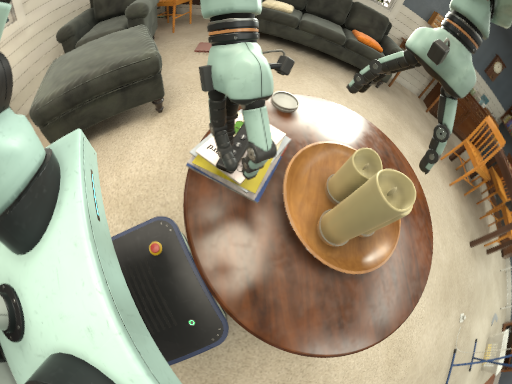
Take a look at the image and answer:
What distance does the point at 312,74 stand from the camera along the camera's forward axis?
1769 mm

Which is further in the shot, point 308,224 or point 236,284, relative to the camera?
point 308,224

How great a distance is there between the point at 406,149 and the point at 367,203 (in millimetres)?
1849

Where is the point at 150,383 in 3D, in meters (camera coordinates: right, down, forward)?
(-0.112, 0.203, 0.122)

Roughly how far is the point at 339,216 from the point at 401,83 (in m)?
3.61

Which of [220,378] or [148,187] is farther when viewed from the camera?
[148,187]

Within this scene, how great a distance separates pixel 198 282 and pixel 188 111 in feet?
3.57

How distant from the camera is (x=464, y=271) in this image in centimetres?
107.3

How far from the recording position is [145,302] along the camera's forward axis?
0.51 metres

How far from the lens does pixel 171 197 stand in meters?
0.95

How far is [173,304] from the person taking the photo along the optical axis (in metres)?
0.53

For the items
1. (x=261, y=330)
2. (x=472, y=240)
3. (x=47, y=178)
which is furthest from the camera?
(x=472, y=240)

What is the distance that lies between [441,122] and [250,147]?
0.905 feet

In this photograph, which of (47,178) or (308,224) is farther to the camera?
(308,224)

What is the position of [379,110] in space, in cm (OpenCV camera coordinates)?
(131.8, -86.9, 175.1)

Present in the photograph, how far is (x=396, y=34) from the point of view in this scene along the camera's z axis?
179.1 cm

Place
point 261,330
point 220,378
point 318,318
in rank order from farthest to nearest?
point 220,378, point 318,318, point 261,330

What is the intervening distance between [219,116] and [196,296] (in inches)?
21.09

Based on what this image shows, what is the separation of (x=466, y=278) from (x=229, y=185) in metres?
2.34

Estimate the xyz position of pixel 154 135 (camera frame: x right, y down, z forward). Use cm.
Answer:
(-62.4, -34.7, 110.0)

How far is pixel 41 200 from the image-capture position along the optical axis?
15.3 centimetres

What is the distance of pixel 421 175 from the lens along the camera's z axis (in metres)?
1.44

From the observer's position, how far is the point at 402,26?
1.64 metres
